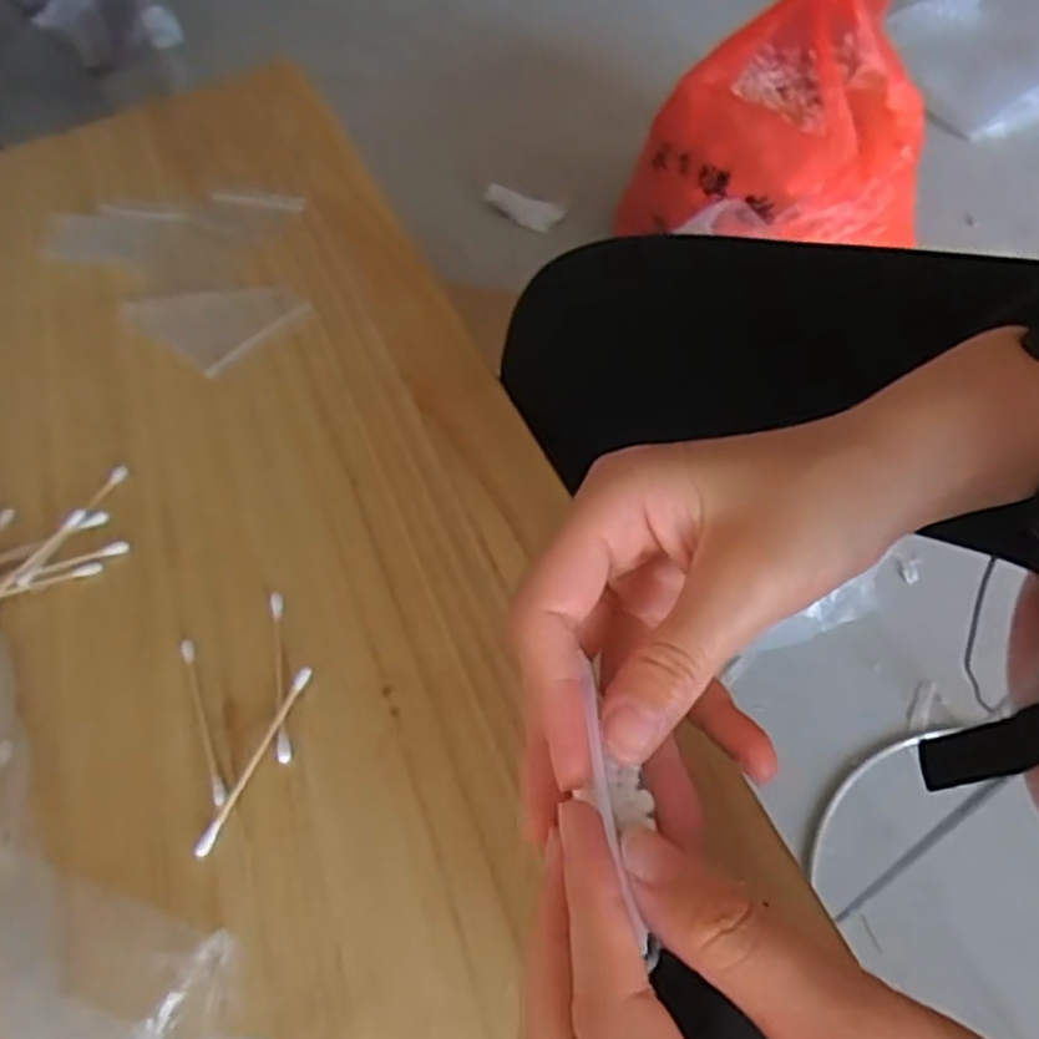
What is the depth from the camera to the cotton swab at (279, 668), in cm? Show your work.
Edges: (276, 592), (284, 766)
Actual size across the view ≈ 6.6 cm
Size in pixels = √((284 − 276)² + (766 − 592)²) = 174 px
Focal length ≈ 820 px
Distance from the camera = focal length × actual size / size in pixels = 820 × 6.6 / 174 = 31.1 cm
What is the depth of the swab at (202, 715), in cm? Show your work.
Edges: (186, 638), (222, 806)
Actual size across the view ≈ 6.3 cm
Size in pixels = √((222 − 186)² + (806 − 638)²) = 172 px
Distance from the camera = focal length × actual size / size in pixels = 820 × 6.3 / 172 = 30.0 cm
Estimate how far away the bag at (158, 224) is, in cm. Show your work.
Edges: (42, 243), (298, 214)
Actual size across the view ≈ 15.9 cm
Size in pixels = √((298 − 42)² + (243 − 214)²) = 258 px
Distance from the camera = focal length × actual size / size in pixels = 820 × 15.9 / 258 = 50.5 cm
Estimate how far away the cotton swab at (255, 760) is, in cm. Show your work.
Edges: (309, 667), (196, 858)
Actual size across the view ≈ 7.9 cm
Size in pixels = √((309 − 196)² + (858 − 667)²) = 222 px
Distance from the camera = focal length × actual size / size in pixels = 820 × 7.9 / 222 = 29.2 cm
